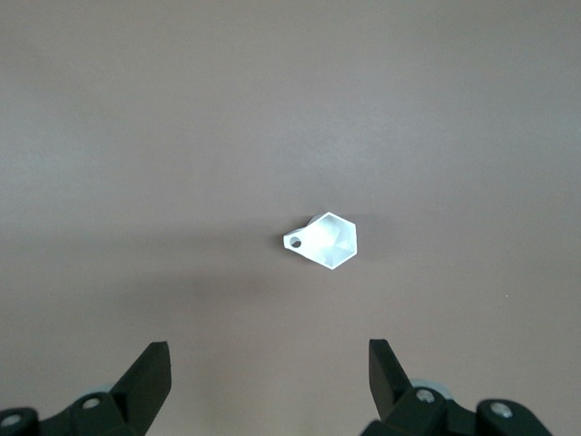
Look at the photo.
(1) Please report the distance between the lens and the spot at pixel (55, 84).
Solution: 59.2 centimeters
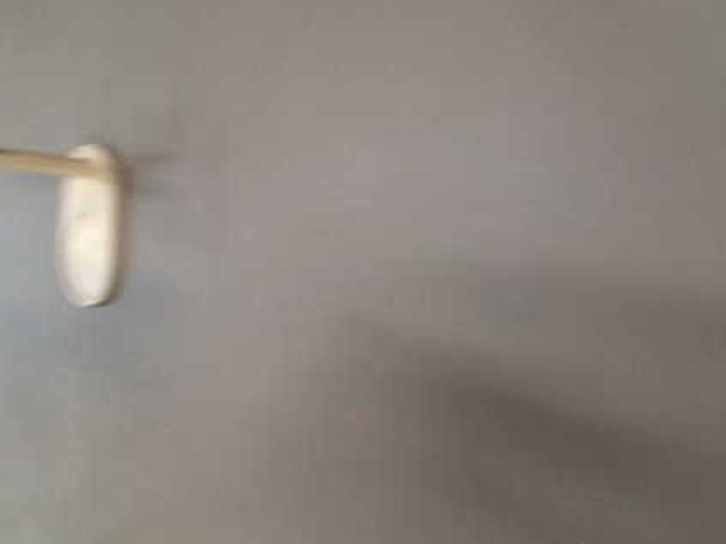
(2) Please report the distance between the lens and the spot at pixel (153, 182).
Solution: 84.6 centimeters
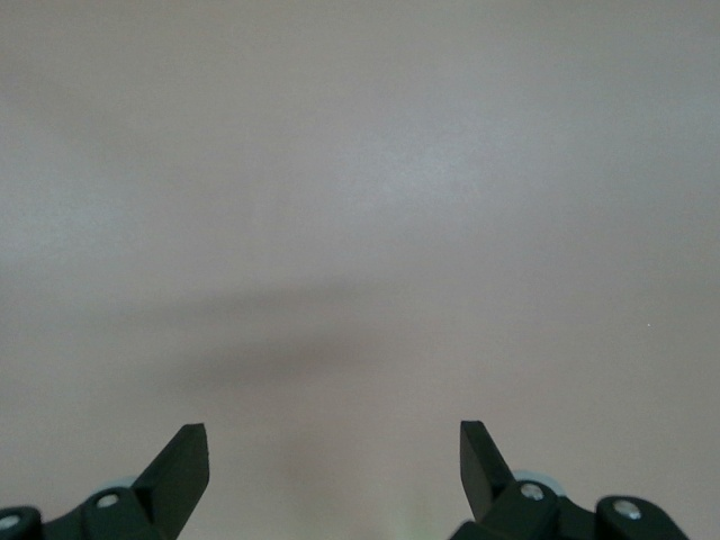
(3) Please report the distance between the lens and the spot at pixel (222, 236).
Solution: 63.4 centimeters
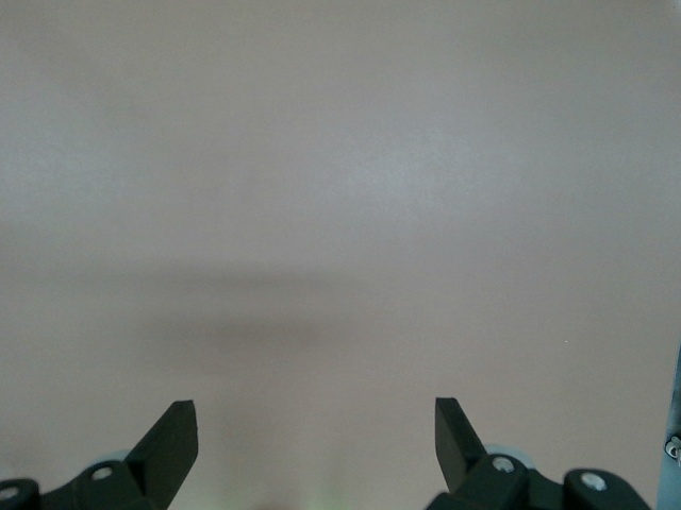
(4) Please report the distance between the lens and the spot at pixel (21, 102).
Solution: 64.2 centimeters
